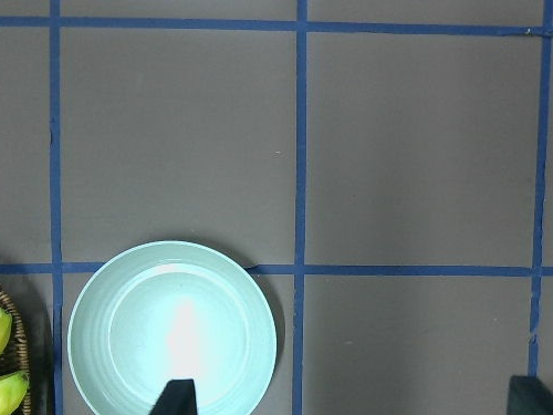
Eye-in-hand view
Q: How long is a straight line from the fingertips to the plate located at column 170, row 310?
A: 15.0 in, roughly.
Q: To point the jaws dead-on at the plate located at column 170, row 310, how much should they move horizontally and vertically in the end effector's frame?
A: The gripper should go 6.3 in to the left and 3.1 in down.
